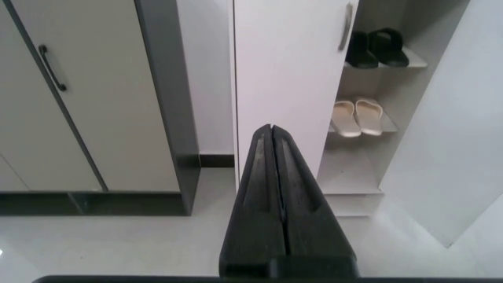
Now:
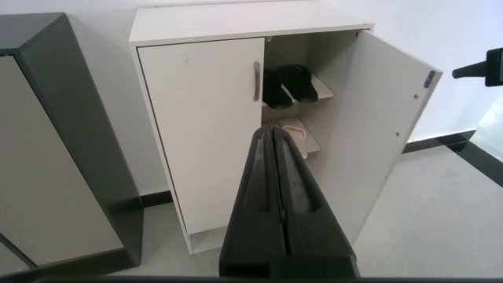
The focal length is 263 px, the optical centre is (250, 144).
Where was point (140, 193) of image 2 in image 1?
[200, 152]
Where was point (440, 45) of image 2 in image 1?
out of view
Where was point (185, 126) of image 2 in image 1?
[263, 70]
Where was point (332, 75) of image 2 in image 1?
[429, 42]
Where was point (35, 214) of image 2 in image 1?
[115, 138]
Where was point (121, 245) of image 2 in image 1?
[178, 189]
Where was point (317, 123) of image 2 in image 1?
[398, 102]
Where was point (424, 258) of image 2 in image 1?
out of view
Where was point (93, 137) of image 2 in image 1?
[174, 77]
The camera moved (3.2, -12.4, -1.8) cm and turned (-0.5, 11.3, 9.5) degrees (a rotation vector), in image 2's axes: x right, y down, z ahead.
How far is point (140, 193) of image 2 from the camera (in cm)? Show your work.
In image 1: (200, 152)
Lens distortion: small
Corrected for the turn = (200, 152) rotated by (0.5, -11.3, -9.5) degrees = (146, 163)
Shift in y = 163 - 193 = -30 px
Pixels from centre = 163 - 144 = 19 px
Depth = (focal length · move down - pixels from centre · move ahead) / shift = (263 · (-12.4) - 19 · (-1.8)) / (-30) = (-3261.2 - (-34.2)) / (-30) = -3227 / (-30) = 107.6 cm
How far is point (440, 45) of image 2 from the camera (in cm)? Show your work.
In image 1: out of view, so can't triangulate
Depth ≈ 102.8 cm
